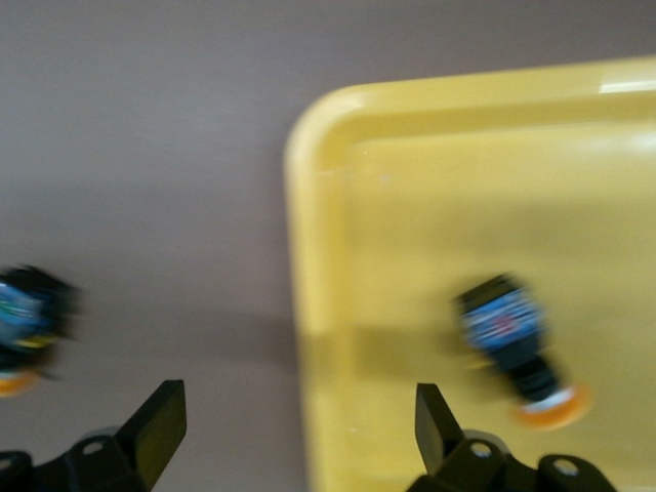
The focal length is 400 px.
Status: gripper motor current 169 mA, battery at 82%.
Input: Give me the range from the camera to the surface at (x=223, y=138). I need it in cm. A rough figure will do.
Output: 23 centimeters
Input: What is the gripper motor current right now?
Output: The gripper motor current is 169 mA.
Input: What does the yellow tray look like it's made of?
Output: Shiny, smooth plastic
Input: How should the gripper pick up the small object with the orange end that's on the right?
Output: Grip it gently across its dark, narrow body and lift it straight up so it doesn't scrape the tray.
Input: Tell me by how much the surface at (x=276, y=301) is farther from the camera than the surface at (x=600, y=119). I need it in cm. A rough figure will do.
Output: 5 centimeters
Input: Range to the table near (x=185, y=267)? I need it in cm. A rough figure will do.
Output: 25 centimeters
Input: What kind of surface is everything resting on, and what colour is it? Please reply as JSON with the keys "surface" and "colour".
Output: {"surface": "smooth, flat surface, possibly a tabletop", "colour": "grey"}
